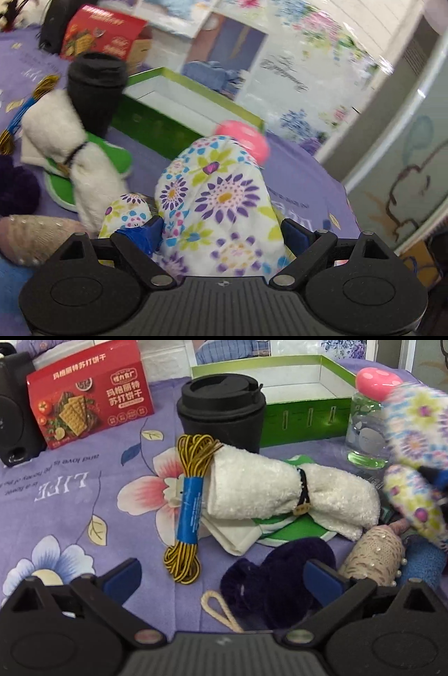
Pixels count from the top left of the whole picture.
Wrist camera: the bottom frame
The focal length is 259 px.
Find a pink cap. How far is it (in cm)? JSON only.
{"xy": [376, 383], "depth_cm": 23.8}
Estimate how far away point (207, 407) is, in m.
0.212
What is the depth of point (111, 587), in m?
0.099
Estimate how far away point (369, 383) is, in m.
0.244
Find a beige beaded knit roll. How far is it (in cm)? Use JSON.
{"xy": [376, 552], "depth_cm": 16.9}
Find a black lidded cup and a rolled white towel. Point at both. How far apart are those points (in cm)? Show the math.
Black lidded cup: at (223, 410), depth: about 21.3 cm
Rolled white towel: at (272, 489), depth: about 20.4 cm
Gap across the image: about 7.9 cm
Depth gap = 21.3 - 20.4 = 0.9 cm
Total distance = sqrt(gap across the image^2 + depth gap^2) = sqrt(7.9^2 + 0.9^2) = 8.0 cm
